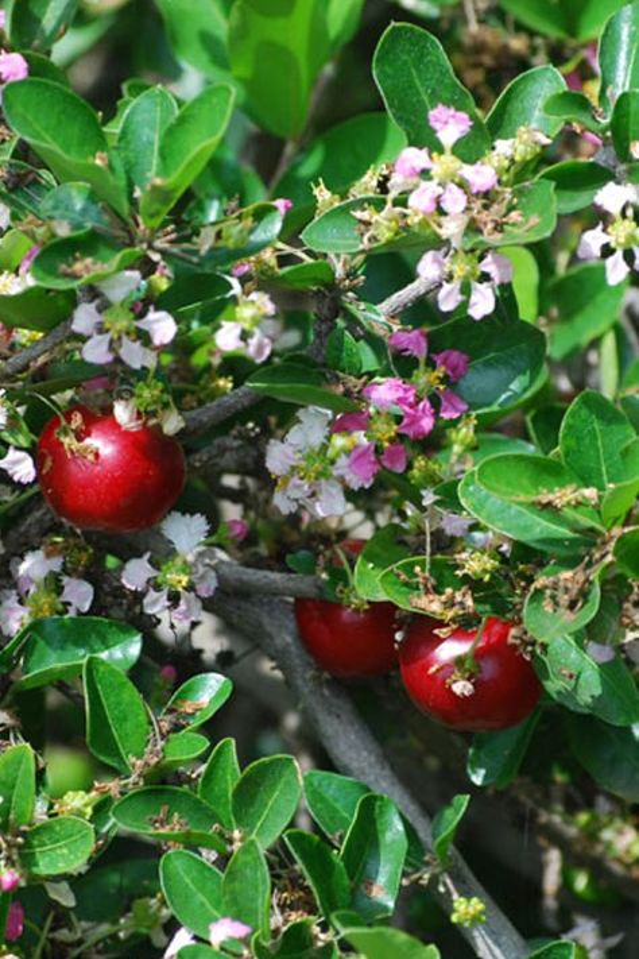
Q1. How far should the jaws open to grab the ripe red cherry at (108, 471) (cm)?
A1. 2.2 cm

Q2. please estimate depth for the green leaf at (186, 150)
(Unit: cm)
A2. 34.1 cm

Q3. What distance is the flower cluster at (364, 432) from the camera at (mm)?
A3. 380 mm

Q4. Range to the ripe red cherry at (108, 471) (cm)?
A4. 37.0 cm

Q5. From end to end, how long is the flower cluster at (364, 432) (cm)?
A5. 3.7 cm

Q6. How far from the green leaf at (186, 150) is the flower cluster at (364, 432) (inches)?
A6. 2.4 in

